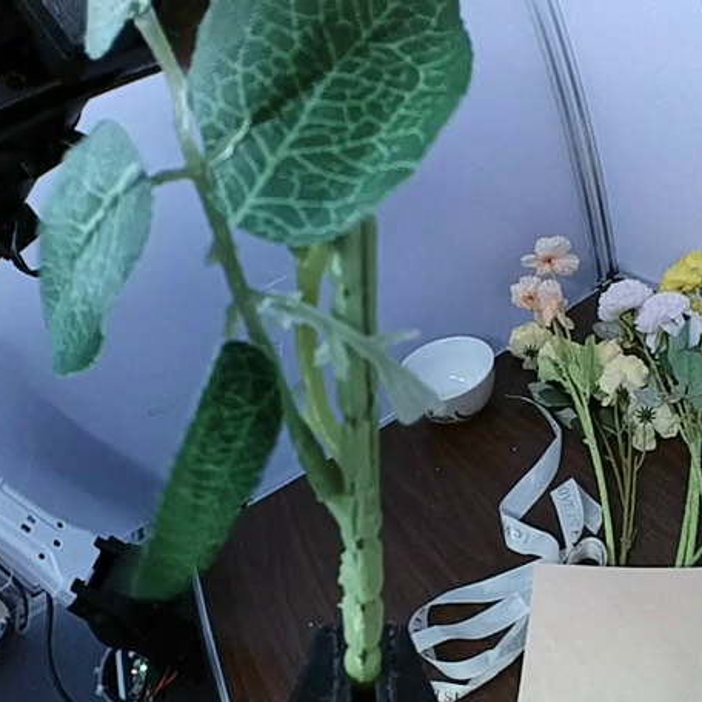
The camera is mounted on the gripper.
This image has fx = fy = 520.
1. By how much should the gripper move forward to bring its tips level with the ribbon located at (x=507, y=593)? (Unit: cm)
22.7 cm
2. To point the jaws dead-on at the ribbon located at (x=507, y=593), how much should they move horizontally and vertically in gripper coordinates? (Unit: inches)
Right: 4.9 in, down: 9.8 in
